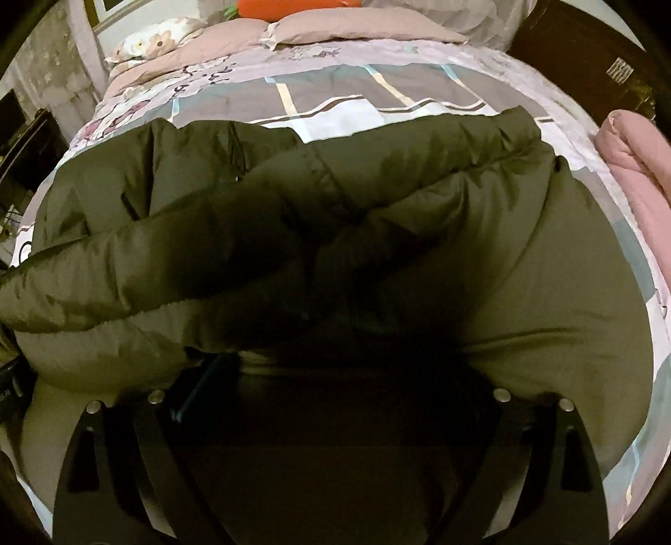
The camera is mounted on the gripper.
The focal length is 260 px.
the spot at pixel <474, 95> vs the spot at pixel <167, 320> nearer:
the spot at pixel <167, 320>
the spot at pixel <189, 105> / the spot at pixel <471, 86> distance:
55.3 centimetres
the spot at pixel <435, 83> ↔ the spot at pixel <257, 72> distance:
36.7 centimetres
true distance the spot at pixel <167, 320> to the spot at pixel <474, 95>:
55.6 centimetres
the spot at pixel <435, 83> camera depth:
36.0 centimetres
the spot at pixel <257, 72>/the spot at pixel <189, 105> closer to camera:
the spot at pixel <189, 105>
